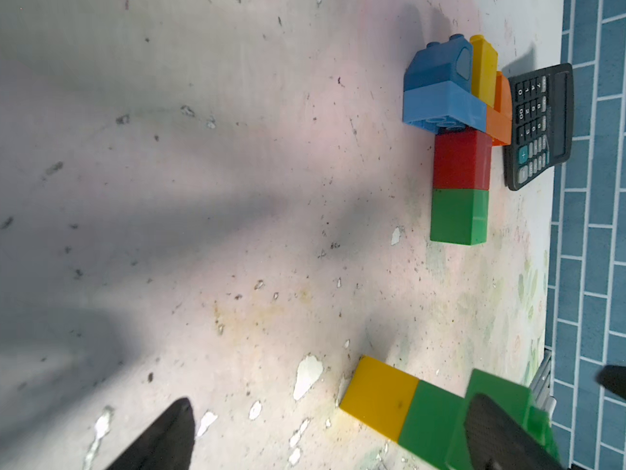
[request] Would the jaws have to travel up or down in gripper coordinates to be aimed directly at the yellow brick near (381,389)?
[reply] Move the gripper down.
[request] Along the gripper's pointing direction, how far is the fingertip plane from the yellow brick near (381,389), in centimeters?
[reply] I'd say 5.7 centimeters.
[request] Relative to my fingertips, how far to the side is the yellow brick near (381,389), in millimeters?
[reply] Roughly 28 millimeters right.
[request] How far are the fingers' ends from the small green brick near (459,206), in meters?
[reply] 0.179 meters from the fingertips.
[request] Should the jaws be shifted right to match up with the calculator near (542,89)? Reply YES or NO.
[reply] YES
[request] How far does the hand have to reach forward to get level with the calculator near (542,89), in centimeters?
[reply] That'd be 34.7 centimeters.
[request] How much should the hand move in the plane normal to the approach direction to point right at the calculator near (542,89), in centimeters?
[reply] You'd move 25.4 centimeters right and 4.0 centimeters up.
